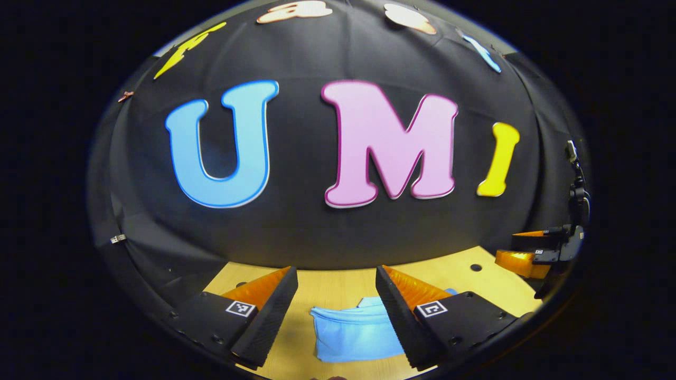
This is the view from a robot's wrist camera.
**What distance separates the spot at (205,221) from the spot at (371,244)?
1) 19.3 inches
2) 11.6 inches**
1) 19.3 inches

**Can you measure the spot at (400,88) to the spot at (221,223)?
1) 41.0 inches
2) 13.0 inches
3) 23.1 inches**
3) 23.1 inches

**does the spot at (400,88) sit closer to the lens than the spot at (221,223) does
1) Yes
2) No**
1) Yes

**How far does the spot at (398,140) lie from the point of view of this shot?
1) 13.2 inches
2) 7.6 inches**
1) 13.2 inches

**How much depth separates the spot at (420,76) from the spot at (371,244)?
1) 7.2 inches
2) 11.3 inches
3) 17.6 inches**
1) 7.2 inches

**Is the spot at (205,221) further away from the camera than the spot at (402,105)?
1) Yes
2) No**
1) Yes

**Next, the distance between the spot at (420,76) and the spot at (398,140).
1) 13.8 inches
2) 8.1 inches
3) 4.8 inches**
2) 8.1 inches

